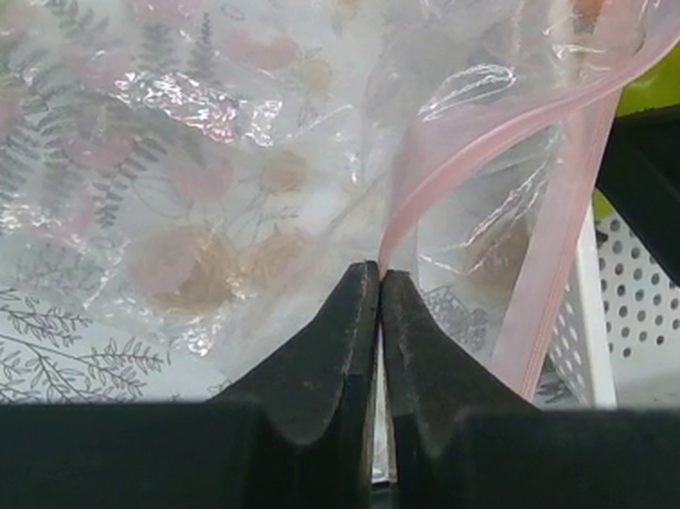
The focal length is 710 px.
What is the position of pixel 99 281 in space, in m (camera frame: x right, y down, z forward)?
(-0.097, 0.010, 0.293)

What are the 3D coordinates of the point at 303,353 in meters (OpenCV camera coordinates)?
(-0.005, 0.013, 0.097)

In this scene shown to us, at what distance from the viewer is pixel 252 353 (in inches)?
12.55

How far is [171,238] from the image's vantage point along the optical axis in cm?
29.6

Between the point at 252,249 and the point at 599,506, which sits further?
the point at 252,249

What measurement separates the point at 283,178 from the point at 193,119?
0.044m

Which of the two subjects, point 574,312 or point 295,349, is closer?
point 295,349

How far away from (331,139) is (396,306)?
0.636 feet

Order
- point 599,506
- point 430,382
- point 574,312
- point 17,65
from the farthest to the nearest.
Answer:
point 574,312, point 17,65, point 430,382, point 599,506

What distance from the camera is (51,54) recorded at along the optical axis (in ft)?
0.871

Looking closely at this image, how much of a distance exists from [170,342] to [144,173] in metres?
0.073

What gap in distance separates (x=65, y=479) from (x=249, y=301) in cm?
28.0

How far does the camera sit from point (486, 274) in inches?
13.14

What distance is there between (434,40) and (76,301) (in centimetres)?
18.1

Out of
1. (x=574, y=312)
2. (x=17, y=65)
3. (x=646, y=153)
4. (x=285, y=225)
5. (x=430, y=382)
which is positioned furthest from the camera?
(x=285, y=225)

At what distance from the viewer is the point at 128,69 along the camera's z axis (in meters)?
0.274

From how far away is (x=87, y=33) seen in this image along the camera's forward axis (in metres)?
0.266

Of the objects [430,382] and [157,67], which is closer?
[430,382]

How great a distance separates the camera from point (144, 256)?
11.62 inches

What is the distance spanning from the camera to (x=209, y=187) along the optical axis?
11.58 inches

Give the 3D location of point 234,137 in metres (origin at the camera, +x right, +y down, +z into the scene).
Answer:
(-0.043, -0.048, 0.291)

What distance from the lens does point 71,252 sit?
0.942 feet

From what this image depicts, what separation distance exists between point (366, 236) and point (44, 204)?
0.133 meters
